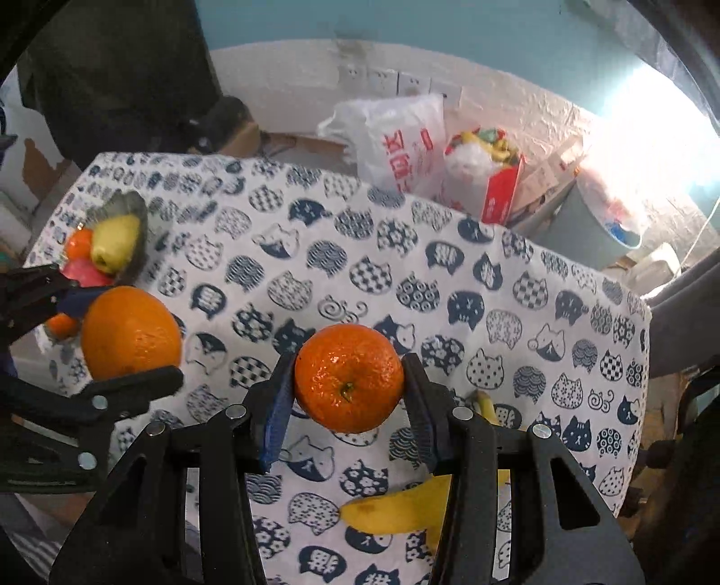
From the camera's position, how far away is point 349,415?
0.304 feet

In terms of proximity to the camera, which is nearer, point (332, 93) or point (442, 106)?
point (442, 106)

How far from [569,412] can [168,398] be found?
39.2 centimetres

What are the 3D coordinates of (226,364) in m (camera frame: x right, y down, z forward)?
(-0.111, 0.066, 0.231)

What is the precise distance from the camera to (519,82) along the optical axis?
0.42 meters

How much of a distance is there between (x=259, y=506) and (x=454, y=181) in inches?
24.70

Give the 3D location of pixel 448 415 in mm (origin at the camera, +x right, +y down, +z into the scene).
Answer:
(32, 39, 77)

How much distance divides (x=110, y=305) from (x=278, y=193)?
0.23 m

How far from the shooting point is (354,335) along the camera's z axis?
0.347 ft

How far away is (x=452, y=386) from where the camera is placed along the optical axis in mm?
221

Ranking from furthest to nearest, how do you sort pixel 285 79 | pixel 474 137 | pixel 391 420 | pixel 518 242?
pixel 285 79 > pixel 474 137 > pixel 518 242 > pixel 391 420

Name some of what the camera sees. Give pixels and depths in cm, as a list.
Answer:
- banana (395, 506): 15.1 cm
- smaller tangerine (348, 378): 9.5 cm

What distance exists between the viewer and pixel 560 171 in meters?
0.49

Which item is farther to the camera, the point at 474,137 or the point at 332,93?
the point at 332,93

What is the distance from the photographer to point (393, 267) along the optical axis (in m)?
0.26

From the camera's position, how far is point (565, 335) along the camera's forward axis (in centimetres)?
22.4

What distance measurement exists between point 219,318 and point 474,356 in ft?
0.79

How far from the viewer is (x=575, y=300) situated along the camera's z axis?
8.68 inches
